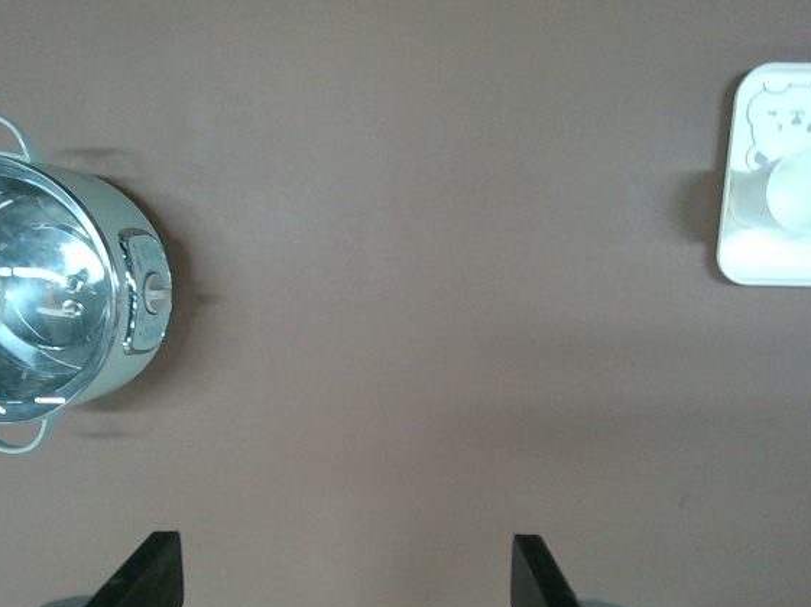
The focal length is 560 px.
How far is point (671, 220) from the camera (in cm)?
59.7
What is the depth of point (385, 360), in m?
0.632
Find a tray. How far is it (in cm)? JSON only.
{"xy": [753, 260], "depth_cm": 58.9}
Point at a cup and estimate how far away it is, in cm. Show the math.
Pixel: (801, 191)
Edges: (803, 152), (803, 231)
Size in pixels = 231 - 152 = 79 px
Actual size ≈ 7.2 cm
Distance from the camera = focal length · actual size / size in pixels = 560 · 7.2 / 79 = 51.0 cm
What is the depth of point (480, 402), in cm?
63.5
